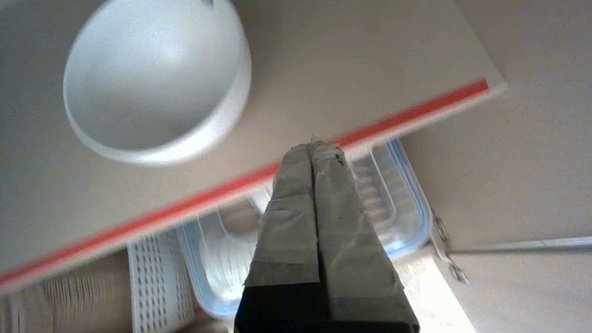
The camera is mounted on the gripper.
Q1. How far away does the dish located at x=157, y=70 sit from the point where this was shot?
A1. 23.9 cm.

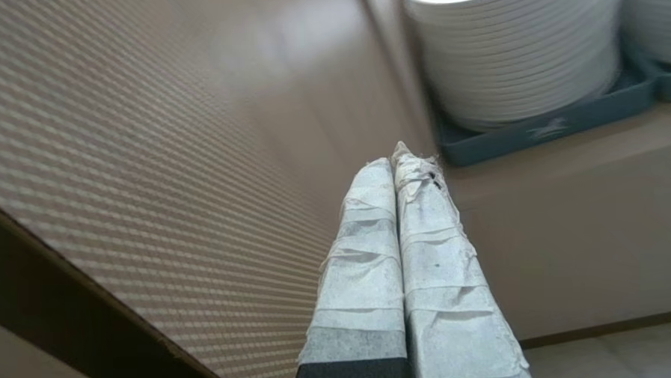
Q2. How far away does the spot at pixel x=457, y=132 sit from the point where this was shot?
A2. 67.1 cm.

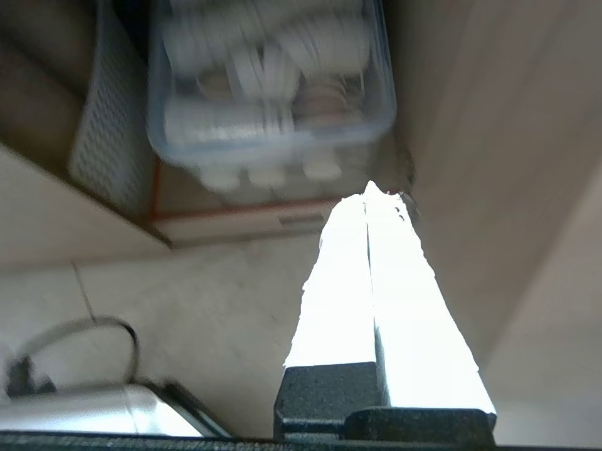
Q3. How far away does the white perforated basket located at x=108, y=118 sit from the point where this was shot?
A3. 60.4 cm.

